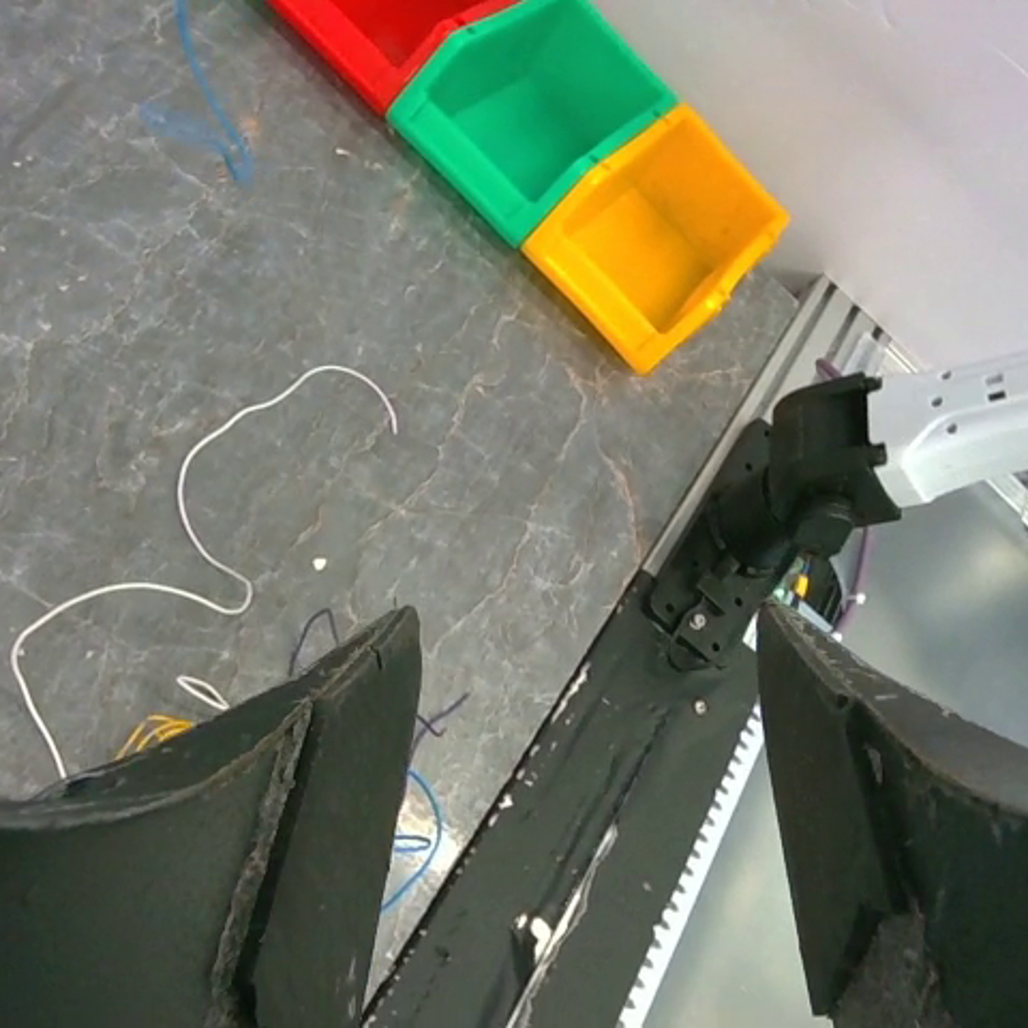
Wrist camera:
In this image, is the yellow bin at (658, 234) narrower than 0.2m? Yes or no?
yes
